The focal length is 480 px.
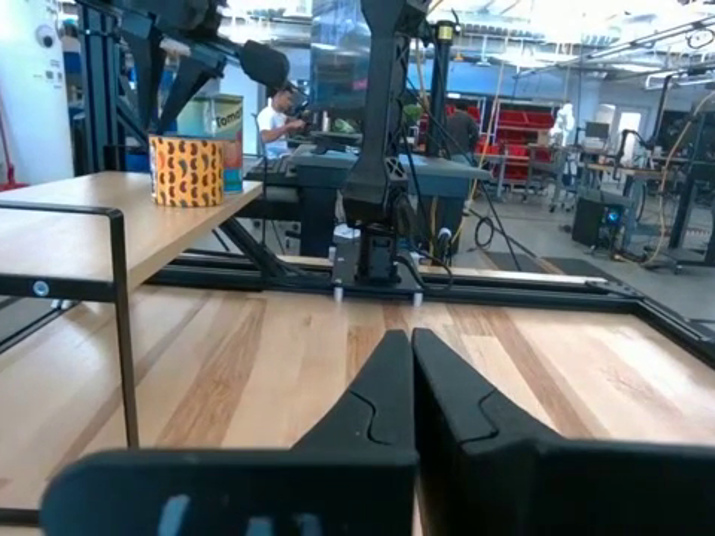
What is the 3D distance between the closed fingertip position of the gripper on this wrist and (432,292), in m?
0.57

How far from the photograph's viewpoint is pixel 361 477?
0.04 metres

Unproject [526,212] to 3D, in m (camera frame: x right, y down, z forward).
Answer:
(1.683, -0.555, 4.793)

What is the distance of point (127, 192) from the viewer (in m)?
0.45

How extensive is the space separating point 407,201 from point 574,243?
4.42 meters

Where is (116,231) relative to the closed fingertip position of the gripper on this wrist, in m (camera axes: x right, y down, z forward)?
(-0.123, -0.037, 0.115)

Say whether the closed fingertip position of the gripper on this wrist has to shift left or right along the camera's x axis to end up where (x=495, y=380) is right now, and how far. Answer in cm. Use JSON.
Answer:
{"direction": "right", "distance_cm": 12.4}

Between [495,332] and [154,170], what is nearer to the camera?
[154,170]

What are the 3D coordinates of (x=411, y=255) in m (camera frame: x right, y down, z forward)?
(0.087, -0.020, 0.769)

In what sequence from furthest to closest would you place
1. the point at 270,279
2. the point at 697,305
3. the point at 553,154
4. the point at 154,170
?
the point at 553,154, the point at 697,305, the point at 270,279, the point at 154,170

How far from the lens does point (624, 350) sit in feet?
1.83

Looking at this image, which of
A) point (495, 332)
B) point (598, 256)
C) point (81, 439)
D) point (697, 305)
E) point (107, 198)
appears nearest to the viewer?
point (81, 439)

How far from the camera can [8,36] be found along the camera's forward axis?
3333 millimetres

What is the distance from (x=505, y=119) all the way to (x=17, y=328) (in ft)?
15.53

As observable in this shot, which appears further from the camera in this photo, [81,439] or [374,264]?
[374,264]

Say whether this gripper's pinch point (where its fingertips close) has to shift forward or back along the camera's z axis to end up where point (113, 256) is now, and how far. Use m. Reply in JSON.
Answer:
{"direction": "forward", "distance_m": 0.117}

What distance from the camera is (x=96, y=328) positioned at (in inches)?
20.20

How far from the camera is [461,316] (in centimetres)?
62.2

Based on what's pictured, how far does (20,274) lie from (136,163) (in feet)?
1.41

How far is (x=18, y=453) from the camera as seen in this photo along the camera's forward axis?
322 millimetres

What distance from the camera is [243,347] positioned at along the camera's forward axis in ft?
1.63

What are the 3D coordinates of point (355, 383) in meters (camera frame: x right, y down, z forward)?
(0.000, 0.018, 0.077)

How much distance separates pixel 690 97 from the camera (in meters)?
4.23

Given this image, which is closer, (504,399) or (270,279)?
(504,399)

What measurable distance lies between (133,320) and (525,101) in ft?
15.40

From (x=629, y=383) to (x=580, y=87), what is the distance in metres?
4.78

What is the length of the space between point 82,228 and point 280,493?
337 millimetres
